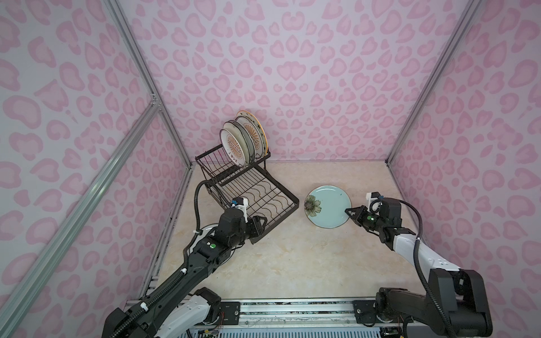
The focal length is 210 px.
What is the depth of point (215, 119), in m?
1.054
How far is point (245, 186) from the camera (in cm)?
109.4
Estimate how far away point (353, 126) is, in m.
1.089
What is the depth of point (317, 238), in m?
0.931
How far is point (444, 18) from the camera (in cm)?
74.8
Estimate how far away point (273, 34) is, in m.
0.793
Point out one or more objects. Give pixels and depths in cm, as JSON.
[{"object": "white plate dark blue rim", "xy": [247, 135], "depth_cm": 82.8}, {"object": "orange sunburst plate", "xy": [229, 146], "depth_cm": 94.9}, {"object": "black wire dish rack", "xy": [264, 195], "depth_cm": 105.3}, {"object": "white plate brown rim", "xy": [235, 133], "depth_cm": 86.8}, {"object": "cream star cartoon plate", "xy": [240, 113], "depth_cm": 90.2}, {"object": "aluminium frame diagonal beam", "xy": [88, 190], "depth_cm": 61.4}]
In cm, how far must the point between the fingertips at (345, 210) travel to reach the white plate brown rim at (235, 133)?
56.1
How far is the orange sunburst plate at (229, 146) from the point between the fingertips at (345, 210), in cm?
57.7
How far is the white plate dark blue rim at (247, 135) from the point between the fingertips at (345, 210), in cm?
50.8
